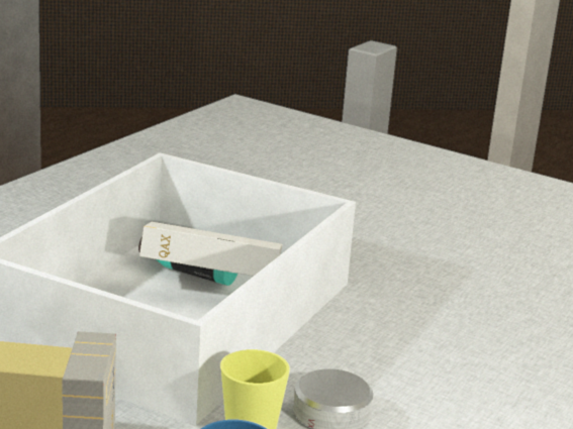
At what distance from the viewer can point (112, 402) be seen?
107.0 centimetres

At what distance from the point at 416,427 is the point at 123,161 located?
2.769 feet

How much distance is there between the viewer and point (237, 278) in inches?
61.73

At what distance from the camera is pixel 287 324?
1418 mm

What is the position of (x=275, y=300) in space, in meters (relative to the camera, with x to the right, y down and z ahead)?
(-0.013, 0.100, 1.365)

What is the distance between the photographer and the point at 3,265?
1.298m

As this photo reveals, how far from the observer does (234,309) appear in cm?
126.8

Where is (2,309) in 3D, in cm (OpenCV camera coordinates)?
(-32.0, 10.7, 132.1)

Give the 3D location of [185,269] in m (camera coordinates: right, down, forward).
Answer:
(-0.133, 0.072, 1.548)

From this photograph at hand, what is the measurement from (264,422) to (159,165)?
54.5 cm

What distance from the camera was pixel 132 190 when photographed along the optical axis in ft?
5.216

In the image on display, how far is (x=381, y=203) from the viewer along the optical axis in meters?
1.850

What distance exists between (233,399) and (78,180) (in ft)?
2.485

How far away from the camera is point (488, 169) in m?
2.025

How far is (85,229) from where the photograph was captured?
4.938 feet
